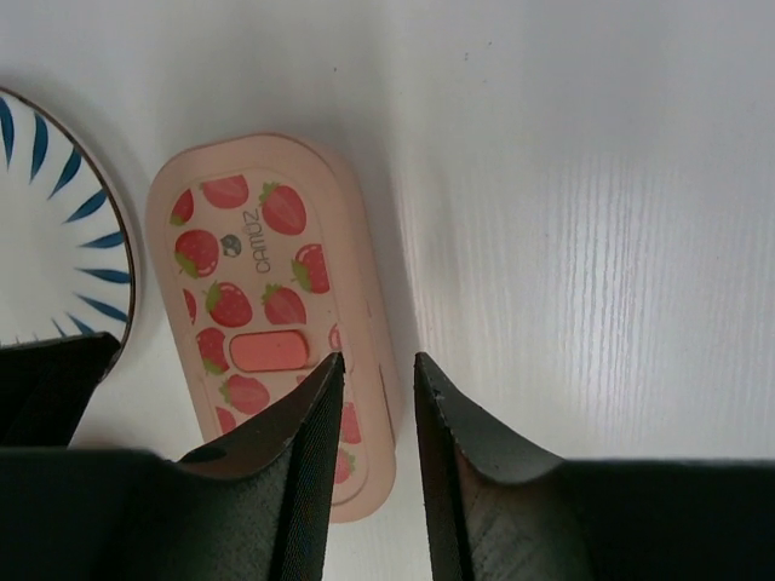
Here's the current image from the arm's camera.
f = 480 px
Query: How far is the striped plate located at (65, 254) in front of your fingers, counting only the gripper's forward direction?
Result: About 11.9 cm along the axis.
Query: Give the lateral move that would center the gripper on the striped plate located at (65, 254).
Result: Best guess: 18.8 cm left.
